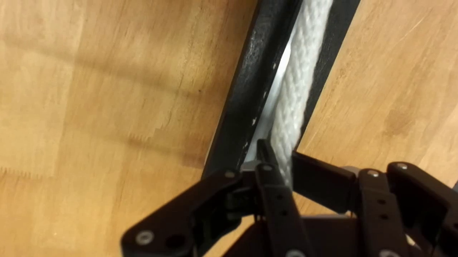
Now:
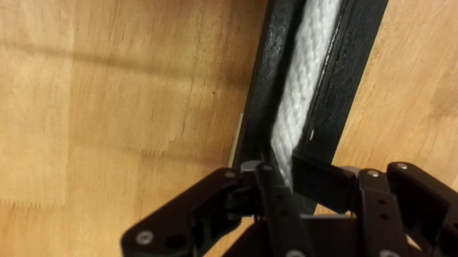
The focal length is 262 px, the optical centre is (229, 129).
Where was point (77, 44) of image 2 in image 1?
[85, 34]
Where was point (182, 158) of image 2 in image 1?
[165, 145]
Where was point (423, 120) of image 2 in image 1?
[377, 136]
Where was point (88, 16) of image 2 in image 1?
[98, 11]
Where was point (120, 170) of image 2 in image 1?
[108, 150]
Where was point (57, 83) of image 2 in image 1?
[62, 66]
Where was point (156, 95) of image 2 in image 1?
[148, 86]
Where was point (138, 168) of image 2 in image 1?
[124, 150]
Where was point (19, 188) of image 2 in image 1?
[13, 156]
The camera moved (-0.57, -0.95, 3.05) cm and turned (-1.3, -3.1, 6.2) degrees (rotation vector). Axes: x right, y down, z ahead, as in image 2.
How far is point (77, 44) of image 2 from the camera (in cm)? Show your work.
Same point in image 1: (85, 34)
Lens distortion: small
With the camera's turn undone = (85, 34) rotated by (1.3, 3.1, -6.2) degrees = (92, 45)
Shift in x = 92 - 77 = 15 px
Pixels from centre = 92 - 229 = -137 px
Depth = (focal length * move right - pixels from centre * move ahead) / shift = (262 * (-0.57) - (-137) * 3.05) / 15 = (-149.34 - (-417.85)) / 15 = 268.51 / 15 = 17.9 cm
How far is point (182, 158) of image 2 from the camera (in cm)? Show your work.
Same point in image 1: (165, 145)
Lens distortion: small
With the camera's turn undone = (165, 145) rotated by (1.3, 3.1, -6.2) degrees = (182, 145)
Shift in y = 145 - 158 = -13 px
Pixels from centre = 145 - 129 = 16 px
Depth = (focal length * move down - pixels from centre * move ahead) / shift = (262 * (-0.95) - 16 * 3.05) / (-13) = (-248.9 - 48.8) / (-13) = -297.7 / (-13) = 22.9 cm
